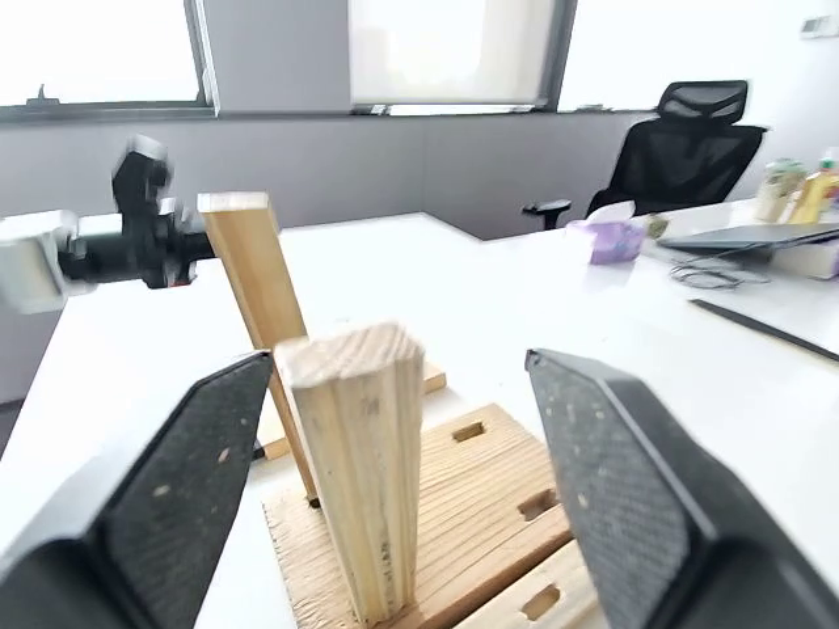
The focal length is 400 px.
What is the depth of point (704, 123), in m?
1.465
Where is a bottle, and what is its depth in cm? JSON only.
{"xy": [817, 189], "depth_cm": 90.1}
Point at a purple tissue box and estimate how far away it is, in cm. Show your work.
Position in the image: (607, 243)
Edge pixels: (605, 264), (606, 223)
Apparent span = √((606 − 605)² + (264 − 223)²) = 41 px
True span ≈ 7.8 cm
Depth = focal length × true span / apparent span = 400 × 7.8 / 41 = 76.1 cm
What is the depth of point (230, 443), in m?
0.081
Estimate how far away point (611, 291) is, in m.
0.677
